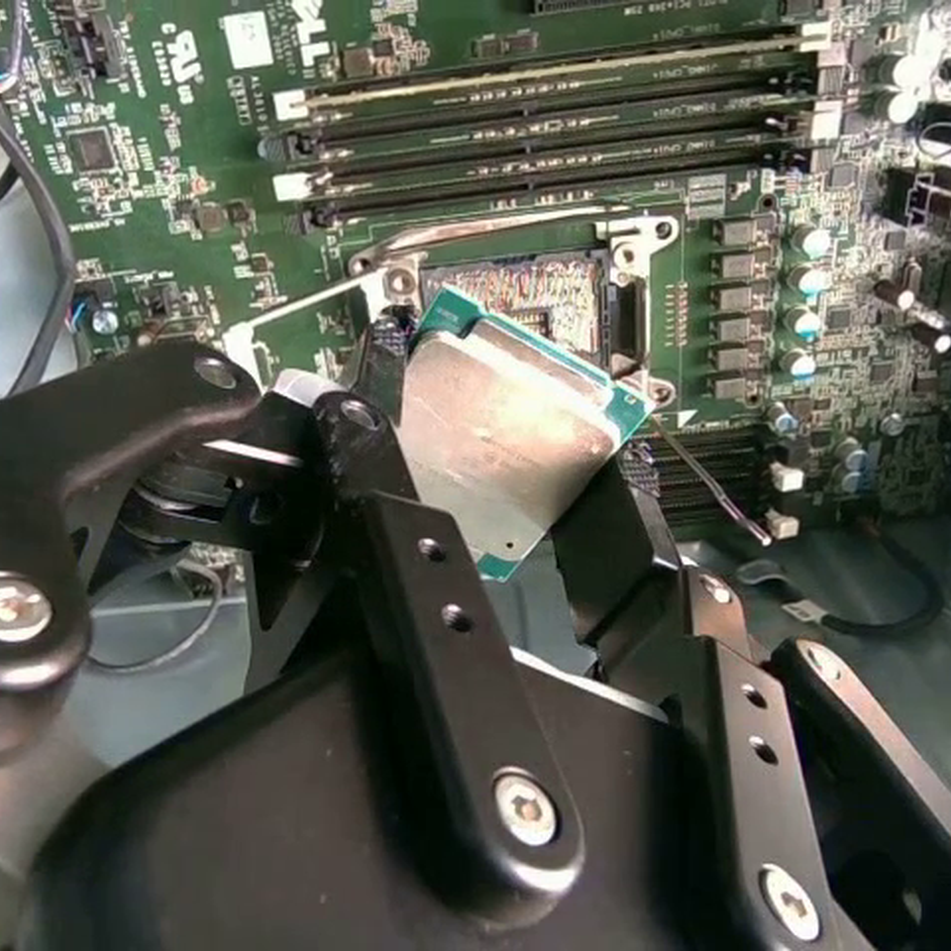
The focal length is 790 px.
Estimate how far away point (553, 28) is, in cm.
21.5
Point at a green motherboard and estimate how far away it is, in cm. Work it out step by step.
Position in the image: (650, 183)
Edges: (69, 222), (950, 259)
Size in the image = sqrt((950 - 69)^2 + (259 - 222)^2) = 882 px
True size ≈ 27.7 cm
Distance from the camera = focal length * true size / size in the image = 790 * 27.7 / 882 = 24.8 cm
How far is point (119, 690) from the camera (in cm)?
26.9
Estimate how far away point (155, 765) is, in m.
0.062
